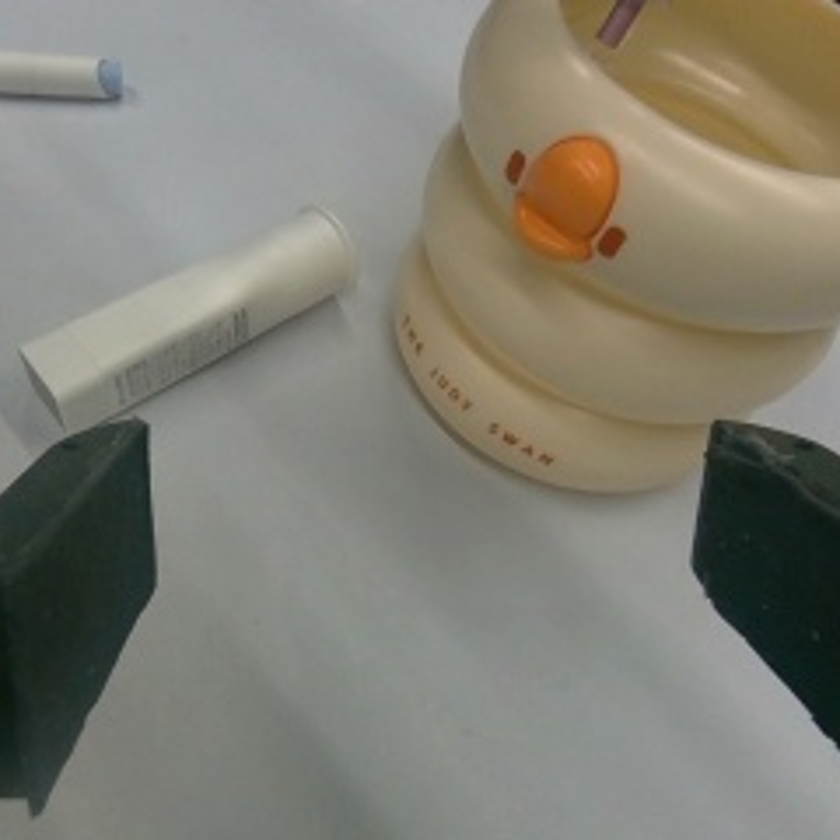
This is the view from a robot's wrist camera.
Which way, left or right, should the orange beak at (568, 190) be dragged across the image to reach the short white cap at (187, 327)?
left
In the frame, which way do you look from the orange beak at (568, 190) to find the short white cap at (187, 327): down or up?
down
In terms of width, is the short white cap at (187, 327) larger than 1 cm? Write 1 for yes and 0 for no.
1
